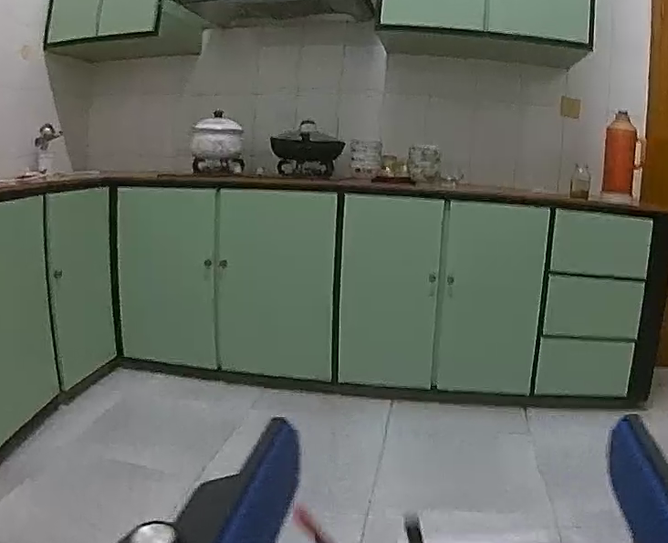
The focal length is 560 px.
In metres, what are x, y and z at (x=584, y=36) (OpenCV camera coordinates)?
(0.869, -0.866, 1.747)

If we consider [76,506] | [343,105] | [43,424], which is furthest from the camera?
[343,105]

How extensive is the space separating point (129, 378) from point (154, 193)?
2.421ft

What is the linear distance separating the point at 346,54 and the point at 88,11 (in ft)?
3.940

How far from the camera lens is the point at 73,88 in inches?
98.35

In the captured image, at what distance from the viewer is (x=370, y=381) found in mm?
2062

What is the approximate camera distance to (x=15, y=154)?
215.0 centimetres

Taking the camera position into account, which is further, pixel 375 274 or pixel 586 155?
pixel 586 155

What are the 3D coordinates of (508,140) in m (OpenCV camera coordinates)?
(0.742, -0.571, 2.293)

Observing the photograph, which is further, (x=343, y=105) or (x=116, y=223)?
(x=343, y=105)

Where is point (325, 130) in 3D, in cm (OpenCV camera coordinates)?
(-5.1, -62.0, 244.1)

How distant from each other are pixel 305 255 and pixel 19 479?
124.1cm

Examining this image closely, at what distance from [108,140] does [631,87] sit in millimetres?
2532

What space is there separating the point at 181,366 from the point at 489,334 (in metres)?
1.229

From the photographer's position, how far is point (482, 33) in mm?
1835

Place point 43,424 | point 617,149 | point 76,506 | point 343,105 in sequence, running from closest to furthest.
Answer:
point 76,506 < point 43,424 < point 617,149 < point 343,105

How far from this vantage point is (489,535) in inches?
48.70

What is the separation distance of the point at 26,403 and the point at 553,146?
2291 millimetres

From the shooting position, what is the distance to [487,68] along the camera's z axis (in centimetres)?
225.7

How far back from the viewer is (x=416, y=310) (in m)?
1.972

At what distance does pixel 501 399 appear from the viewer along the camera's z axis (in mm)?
1985

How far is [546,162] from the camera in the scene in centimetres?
227.8
